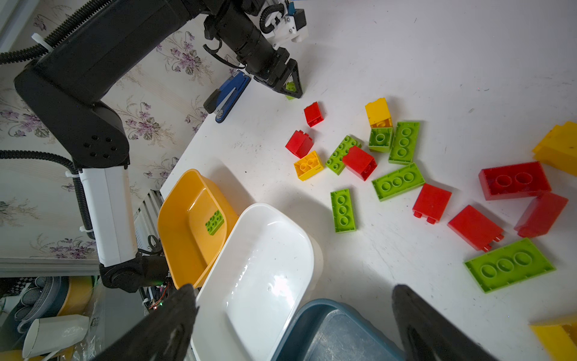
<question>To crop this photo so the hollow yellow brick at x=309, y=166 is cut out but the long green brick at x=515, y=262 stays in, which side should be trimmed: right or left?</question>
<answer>left</answer>
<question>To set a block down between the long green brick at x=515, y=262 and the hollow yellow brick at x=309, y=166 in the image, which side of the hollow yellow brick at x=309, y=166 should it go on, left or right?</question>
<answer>right</answer>
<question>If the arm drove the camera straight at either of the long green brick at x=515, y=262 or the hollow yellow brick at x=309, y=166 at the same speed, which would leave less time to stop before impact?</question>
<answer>the long green brick</answer>
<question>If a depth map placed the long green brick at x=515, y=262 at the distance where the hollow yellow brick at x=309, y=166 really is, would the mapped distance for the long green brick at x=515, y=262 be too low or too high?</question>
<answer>too high</answer>
